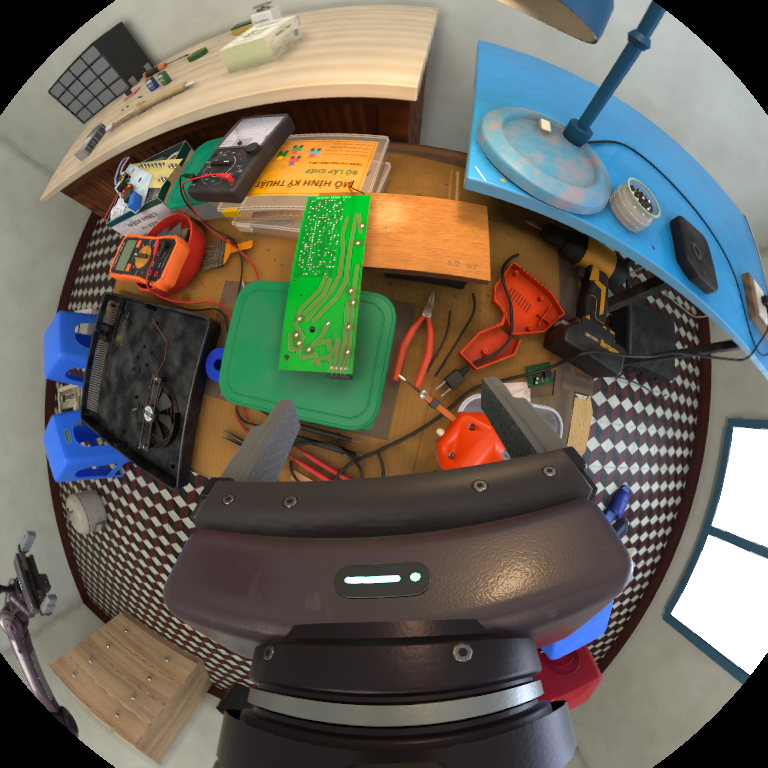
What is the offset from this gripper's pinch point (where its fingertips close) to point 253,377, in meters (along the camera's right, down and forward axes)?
(-0.163, -0.020, 0.160)

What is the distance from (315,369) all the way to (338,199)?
0.22 metres

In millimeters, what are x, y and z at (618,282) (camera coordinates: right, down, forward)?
(412, -178, 353)

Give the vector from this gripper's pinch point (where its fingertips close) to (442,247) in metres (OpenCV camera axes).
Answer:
(0.068, -0.175, 0.143)

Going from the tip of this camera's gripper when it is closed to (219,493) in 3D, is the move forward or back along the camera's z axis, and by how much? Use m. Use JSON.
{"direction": "back", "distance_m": 0.091}

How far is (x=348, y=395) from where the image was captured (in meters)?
0.32

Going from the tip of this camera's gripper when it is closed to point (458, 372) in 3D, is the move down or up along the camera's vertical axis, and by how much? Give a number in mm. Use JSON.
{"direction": "up", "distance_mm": 28}

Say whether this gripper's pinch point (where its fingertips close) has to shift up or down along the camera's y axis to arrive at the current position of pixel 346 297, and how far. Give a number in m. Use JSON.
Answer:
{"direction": "up", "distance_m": 0.105}

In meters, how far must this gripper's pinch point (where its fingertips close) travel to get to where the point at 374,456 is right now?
0.26

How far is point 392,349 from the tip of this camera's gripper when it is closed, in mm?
254

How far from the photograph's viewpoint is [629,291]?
422mm

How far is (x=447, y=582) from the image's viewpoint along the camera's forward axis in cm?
4.3

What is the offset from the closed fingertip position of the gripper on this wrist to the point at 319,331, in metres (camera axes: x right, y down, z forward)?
(-0.071, -0.067, 0.129)

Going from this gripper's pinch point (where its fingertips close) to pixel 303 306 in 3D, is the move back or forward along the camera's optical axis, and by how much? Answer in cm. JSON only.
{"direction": "forward", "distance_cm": 13.0}

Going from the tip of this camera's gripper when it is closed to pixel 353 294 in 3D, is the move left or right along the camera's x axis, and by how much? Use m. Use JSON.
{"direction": "left", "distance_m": 0.035}

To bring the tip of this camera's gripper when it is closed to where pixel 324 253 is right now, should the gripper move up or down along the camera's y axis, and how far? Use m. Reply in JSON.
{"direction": "up", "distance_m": 0.161}

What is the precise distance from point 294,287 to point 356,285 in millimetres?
71

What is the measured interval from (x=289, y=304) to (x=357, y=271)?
8.4cm

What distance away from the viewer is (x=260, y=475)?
110 mm

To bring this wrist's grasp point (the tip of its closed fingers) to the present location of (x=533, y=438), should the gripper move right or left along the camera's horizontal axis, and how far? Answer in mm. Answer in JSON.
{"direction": "right", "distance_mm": 57}
